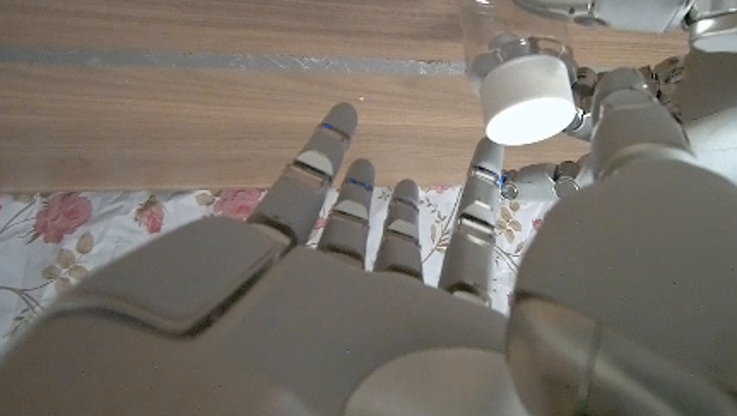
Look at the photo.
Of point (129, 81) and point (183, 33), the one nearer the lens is point (183, 33).
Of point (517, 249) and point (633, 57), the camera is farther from point (517, 249).
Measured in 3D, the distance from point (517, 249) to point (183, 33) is 480 millimeters.
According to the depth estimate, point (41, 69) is 343 millimeters from the camera.
